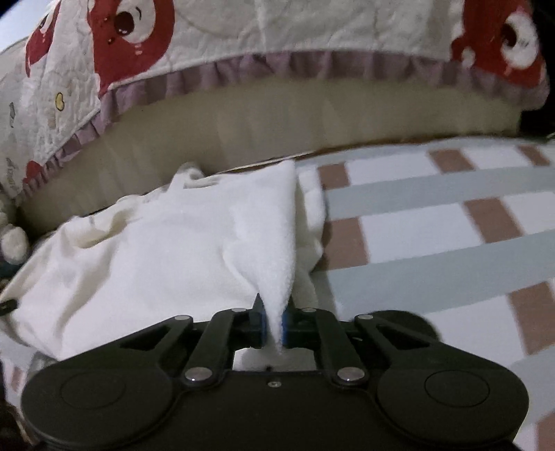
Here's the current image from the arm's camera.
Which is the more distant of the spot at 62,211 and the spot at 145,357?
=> The spot at 62,211, it's more distant.
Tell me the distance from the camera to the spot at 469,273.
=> The camera is 20.1 cm from the spot at 469,273.
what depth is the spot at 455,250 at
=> That's 22.4 cm.
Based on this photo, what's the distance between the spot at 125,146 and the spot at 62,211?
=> Best guess: 40.0 cm.
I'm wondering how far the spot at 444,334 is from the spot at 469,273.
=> They're about 7.2 cm apart.
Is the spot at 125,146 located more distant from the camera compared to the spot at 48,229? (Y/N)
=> N
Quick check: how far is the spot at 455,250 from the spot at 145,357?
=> The distance is about 27.9 cm.
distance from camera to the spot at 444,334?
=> About 17.5 cm.
